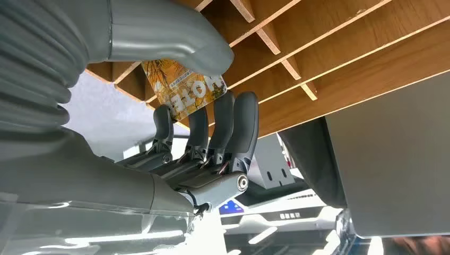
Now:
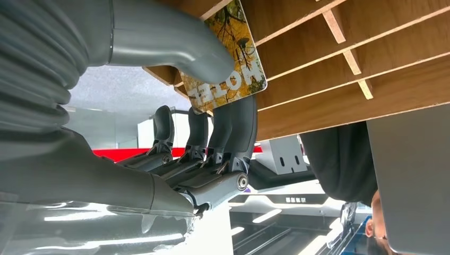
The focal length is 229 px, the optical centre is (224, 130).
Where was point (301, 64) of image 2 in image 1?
[249, 73]
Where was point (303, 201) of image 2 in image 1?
[298, 215]
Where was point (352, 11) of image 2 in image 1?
[283, 29]
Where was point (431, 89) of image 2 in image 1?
[359, 87]
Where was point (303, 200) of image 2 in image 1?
[297, 214]
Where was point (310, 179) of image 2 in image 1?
[298, 191]
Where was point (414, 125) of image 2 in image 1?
[364, 122]
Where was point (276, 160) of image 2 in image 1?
[263, 175]
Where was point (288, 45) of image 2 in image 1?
[239, 59]
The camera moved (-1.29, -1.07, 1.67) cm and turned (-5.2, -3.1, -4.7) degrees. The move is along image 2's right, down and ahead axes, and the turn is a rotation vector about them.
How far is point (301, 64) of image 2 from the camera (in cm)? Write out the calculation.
In image 1: (249, 73)
Lens distortion: small
Corrected for the turn = (249, 73) rotated by (5.2, 3.1, 4.7) degrees = (268, 53)
Shift in x = 268 − 301 = -33 px
Pixels from centre = 268 − 224 = 44 px
Depth = (focal length × move right − pixels from centre × move ahead) ÷ shift = (229 × (-1.29) − 44 × 1.67) ÷ (-33) = (-295.41 − 73.48) ÷ (-33) = -368.89 ÷ (-33) = 11.2 cm
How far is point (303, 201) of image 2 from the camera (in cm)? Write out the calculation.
In image 1: (298, 215)
Lens distortion: small
Corrected for the turn = (298, 215) rotated by (5.2, 3.1, 4.7) degrees = (303, 200)
Shift in y = 200 − 201 = -1 px, too small to triangulate
Depth by eye ≈ 499.5 cm
